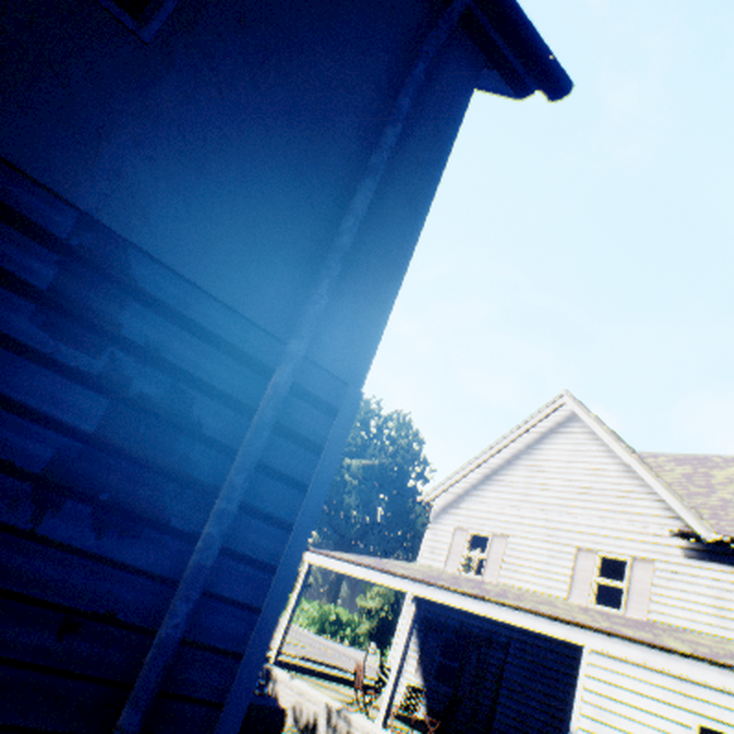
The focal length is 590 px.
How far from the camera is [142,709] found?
9.01 feet

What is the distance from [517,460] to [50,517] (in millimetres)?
20234

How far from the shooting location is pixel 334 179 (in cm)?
382

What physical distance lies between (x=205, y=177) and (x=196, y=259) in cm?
47

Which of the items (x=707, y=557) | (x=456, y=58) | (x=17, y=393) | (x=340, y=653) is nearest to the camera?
(x=17, y=393)

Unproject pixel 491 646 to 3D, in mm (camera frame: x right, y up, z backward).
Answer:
(3918, -8678, -18770)

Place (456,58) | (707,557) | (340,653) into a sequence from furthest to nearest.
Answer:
(340,653) > (707,557) > (456,58)

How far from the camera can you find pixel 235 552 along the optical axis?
322cm

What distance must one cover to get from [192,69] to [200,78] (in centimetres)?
6

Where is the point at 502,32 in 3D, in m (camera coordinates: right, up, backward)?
(1.12, 2.77, -4.71)

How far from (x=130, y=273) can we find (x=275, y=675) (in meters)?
15.0

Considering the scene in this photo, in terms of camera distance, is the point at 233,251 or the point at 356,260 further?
the point at 356,260

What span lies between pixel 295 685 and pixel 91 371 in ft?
46.3

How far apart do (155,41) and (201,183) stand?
30.3 inches

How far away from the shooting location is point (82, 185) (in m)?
2.84

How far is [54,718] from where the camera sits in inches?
104

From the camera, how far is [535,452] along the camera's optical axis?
2107 centimetres

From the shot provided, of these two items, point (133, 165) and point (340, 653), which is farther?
point (340, 653)

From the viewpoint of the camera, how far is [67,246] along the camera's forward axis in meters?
2.78

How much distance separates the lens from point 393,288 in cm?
409

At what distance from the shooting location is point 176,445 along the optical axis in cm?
305

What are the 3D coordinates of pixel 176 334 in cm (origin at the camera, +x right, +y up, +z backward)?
(-98, 18, -309)

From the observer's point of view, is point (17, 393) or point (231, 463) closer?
point (17, 393)
